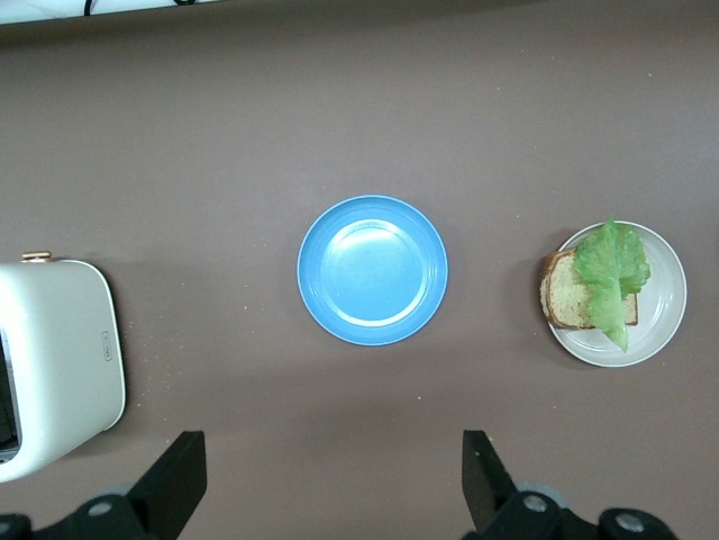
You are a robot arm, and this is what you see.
Input: I'd like the distance from the camera to the point at (675,78). Use a full sentence.
Output: From the lens, the point at (675,78) is about 0.603 m away.
Input: The point at (370,97): more than 0.4 m from the lens or not? Yes or no?
Output: Yes.
Input: Estimate the distance that separates the point at (84,188) and the point at (92,317). Use a full sentence.
Output: In the real scene, the point at (84,188) and the point at (92,317) are separated by 0.185 m, point to point.
Input: The point at (92,317) closer than 0.9 m to the lens? Yes or no?
Output: Yes.
Input: I'd like the distance from the camera to the point at (699,437). Use a full sentence.
Output: The range from the camera to the point at (699,437) is 0.618 m.
Input: Estimate the camera's range to the point at (84,188). Use a full sentence.
Output: Along the camera's viewing axis, the point at (84,188) is 0.587 m out.
Input: Would you say the point at (230,44) sits under 0.3 m away from the camera? Yes or no?
Output: No.
Input: So how far away from us is the point at (540,401) in this picture? Use a full sentence.
Output: In camera coordinates, the point at (540,401) has a depth of 0.611 m.
